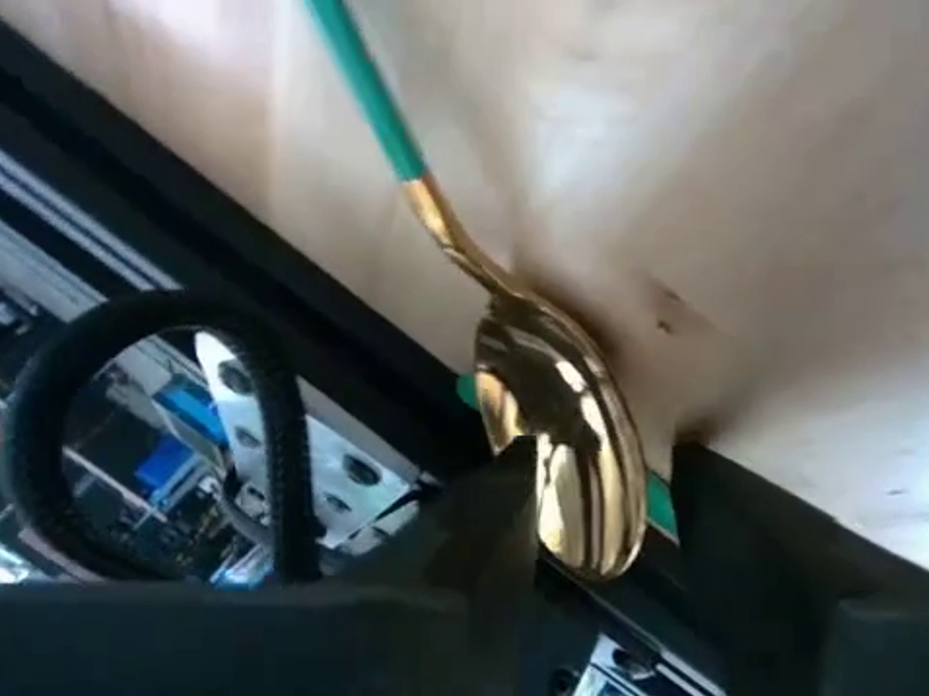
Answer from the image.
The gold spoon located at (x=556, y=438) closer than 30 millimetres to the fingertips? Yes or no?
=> yes
